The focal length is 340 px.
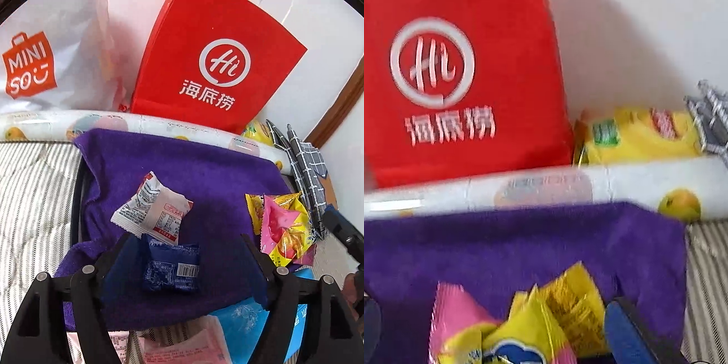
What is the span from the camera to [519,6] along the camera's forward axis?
24.7cm

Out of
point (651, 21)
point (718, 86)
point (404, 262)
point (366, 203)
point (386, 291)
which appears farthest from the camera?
point (718, 86)

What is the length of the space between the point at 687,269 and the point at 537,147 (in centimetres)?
17.1

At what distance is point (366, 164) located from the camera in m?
0.383

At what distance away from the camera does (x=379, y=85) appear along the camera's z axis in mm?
296

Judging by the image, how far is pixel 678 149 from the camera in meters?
0.332

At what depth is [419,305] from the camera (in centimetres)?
23.7

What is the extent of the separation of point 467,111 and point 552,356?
23.6 centimetres

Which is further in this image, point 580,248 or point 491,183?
point 491,183

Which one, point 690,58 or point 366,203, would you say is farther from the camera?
point 690,58

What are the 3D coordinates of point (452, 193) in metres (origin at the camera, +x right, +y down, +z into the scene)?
(-0.083, 0.010, 0.295)

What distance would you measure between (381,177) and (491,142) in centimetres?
14.3

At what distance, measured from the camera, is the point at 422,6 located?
0.825ft

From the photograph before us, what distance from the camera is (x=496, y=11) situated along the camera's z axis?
0.824 ft

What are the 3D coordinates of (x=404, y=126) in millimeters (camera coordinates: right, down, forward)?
(-141, -59, 319)

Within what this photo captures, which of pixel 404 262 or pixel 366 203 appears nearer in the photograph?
pixel 404 262

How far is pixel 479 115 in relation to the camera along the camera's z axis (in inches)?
12.03

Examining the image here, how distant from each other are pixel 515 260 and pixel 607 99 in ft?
0.831

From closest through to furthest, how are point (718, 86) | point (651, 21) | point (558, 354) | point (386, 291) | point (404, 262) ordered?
point (558, 354), point (386, 291), point (404, 262), point (651, 21), point (718, 86)

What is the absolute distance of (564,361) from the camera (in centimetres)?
13.1

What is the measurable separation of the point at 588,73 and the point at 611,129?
4.02 inches

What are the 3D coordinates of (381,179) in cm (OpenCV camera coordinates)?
(-18.6, -0.5, 35.7)

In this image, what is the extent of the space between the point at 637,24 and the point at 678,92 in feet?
0.334
